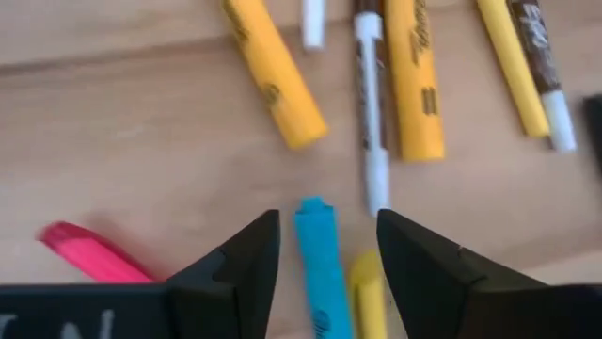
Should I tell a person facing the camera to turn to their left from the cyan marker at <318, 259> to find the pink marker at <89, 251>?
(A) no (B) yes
A

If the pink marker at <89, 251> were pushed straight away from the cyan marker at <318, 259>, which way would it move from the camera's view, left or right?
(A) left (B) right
A

